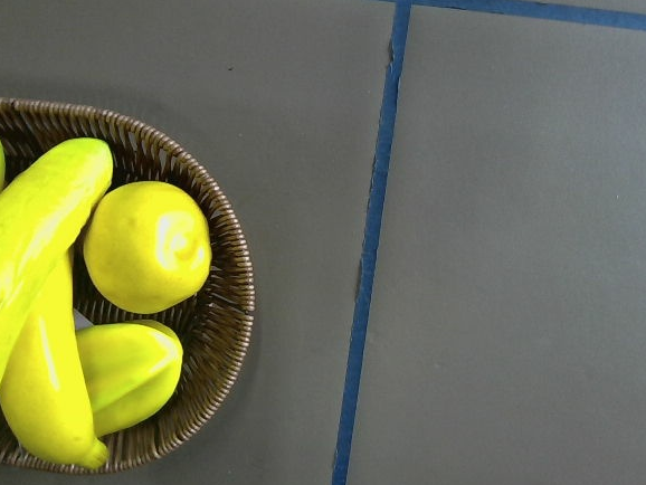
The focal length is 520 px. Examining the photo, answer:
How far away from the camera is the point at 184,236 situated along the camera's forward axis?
0.988 ft

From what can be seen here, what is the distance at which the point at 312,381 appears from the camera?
363 mm

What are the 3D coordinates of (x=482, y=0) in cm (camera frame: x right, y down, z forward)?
(10.4, -15.9, 33.7)

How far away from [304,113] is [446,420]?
23.4 cm

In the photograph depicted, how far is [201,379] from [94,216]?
0.124 meters

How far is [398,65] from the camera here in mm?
344

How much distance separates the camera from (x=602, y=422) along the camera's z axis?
352 mm

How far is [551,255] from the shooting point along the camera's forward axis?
34.6 centimetres

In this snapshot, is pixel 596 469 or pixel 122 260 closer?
pixel 122 260

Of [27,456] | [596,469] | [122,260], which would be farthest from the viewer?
[596,469]

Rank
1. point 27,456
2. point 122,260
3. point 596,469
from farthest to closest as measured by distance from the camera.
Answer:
point 596,469, point 27,456, point 122,260

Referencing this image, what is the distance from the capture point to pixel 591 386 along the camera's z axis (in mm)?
351

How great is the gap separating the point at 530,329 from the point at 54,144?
33.9 cm

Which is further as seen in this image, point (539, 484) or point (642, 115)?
point (539, 484)

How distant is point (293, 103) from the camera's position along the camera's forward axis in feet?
1.149

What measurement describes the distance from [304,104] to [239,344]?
0.164 m

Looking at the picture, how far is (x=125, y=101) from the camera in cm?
35.8

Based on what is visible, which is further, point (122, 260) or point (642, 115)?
point (642, 115)

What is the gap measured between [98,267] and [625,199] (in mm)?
332

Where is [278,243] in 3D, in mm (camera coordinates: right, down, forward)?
(-30, 0, 358)

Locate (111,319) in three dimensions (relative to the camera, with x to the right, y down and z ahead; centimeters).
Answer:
(-14.6, 5.3, 35.9)

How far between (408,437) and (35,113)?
1.057 feet

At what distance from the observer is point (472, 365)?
1.166 ft
